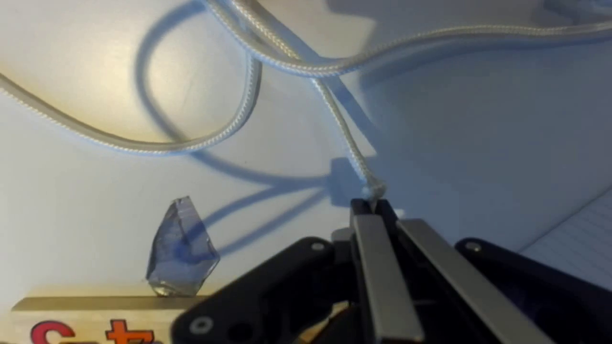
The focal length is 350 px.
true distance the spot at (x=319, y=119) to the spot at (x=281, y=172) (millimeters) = 36
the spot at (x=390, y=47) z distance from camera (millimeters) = 173
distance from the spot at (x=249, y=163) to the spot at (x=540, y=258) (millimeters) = 184
